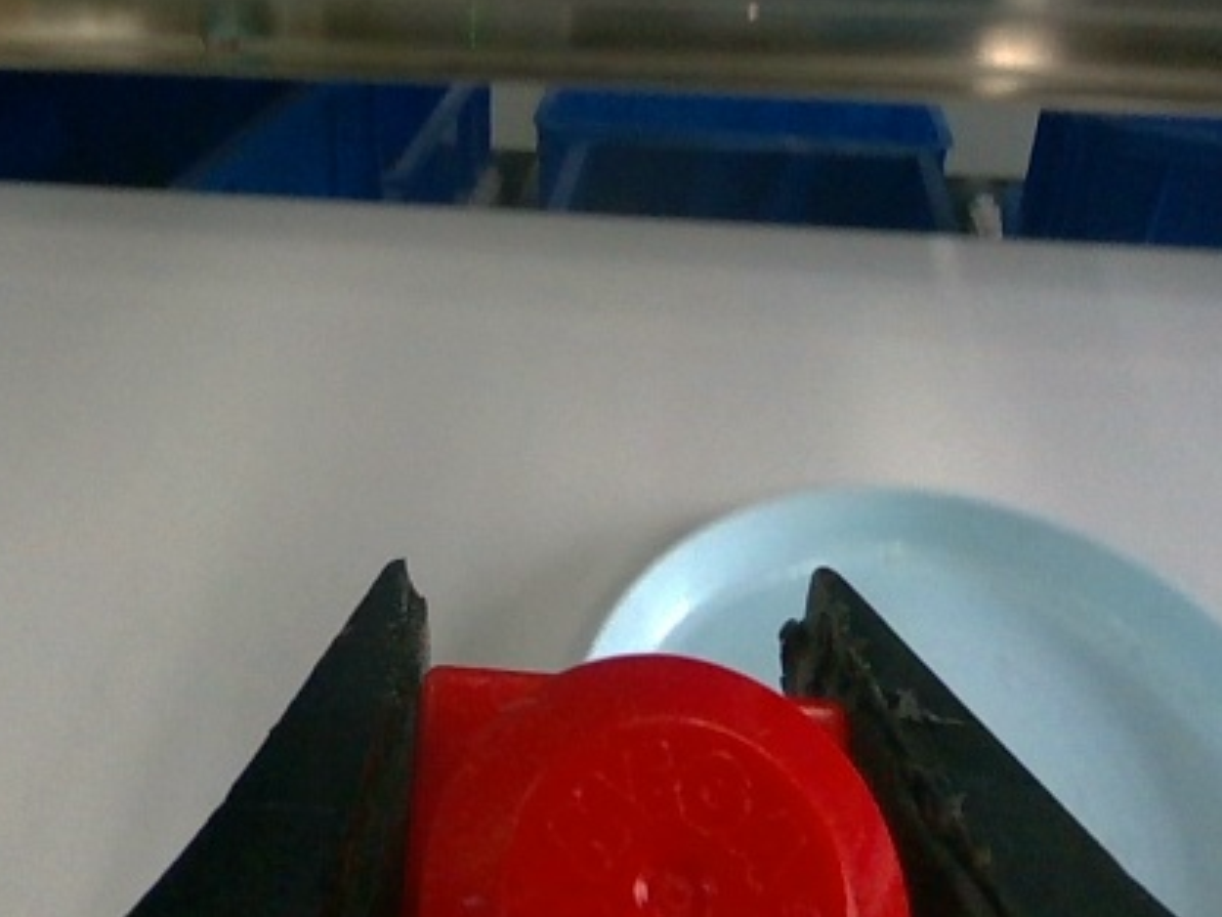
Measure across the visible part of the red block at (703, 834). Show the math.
Real span ≈ 2.9 cm
Edge pixels: (417, 834), (889, 834)
Span in pixels = 889 - 417 = 472 px
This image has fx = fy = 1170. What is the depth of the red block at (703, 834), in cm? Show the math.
Distance = focal length * real span / span in pixels = 1170 * 2.9 / 472 = 7.2 cm
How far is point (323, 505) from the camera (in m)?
0.387
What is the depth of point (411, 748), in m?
0.079
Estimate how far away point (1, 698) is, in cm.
33.4
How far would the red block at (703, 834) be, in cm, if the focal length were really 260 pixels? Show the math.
Distance = focal length * real span / span in pixels = 260 * 2.9 / 472 = 1.6 cm
